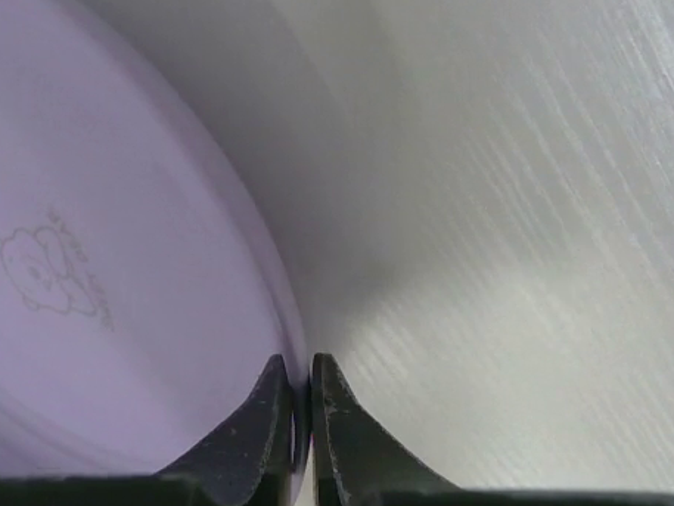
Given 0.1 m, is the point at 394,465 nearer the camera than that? Yep.
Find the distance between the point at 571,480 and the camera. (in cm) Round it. 17
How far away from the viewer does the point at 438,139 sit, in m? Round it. 0.13
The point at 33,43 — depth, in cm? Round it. 13
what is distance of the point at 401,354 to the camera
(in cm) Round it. 16
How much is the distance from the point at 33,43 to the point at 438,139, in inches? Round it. 4
